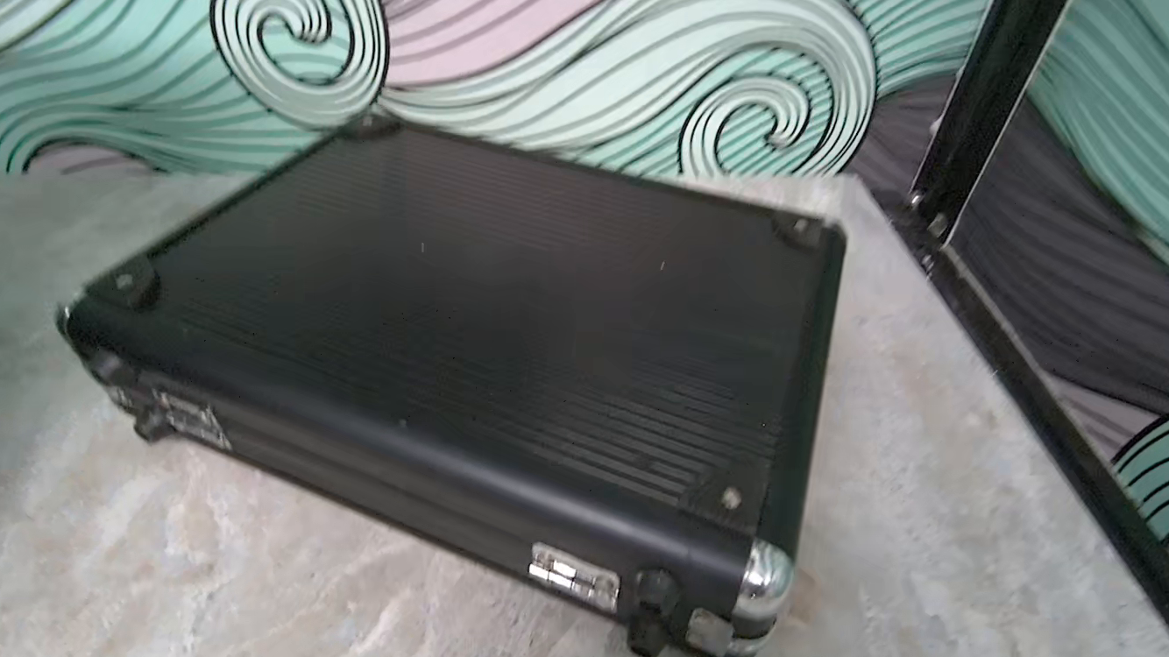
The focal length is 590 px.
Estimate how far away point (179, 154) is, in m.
0.46
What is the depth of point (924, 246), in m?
0.45
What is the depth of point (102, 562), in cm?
22.9
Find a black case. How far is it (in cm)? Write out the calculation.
Location: (463, 343)
Edges: (84, 286), (810, 455)
Span in the image = sqrt((810 - 84)**2 + (455 - 286)**2) = 745 px
Physical span ~ 29.3 cm
Depth = focal length * physical span / span in the image = 590 * 29.3 / 745 = 23.2 cm
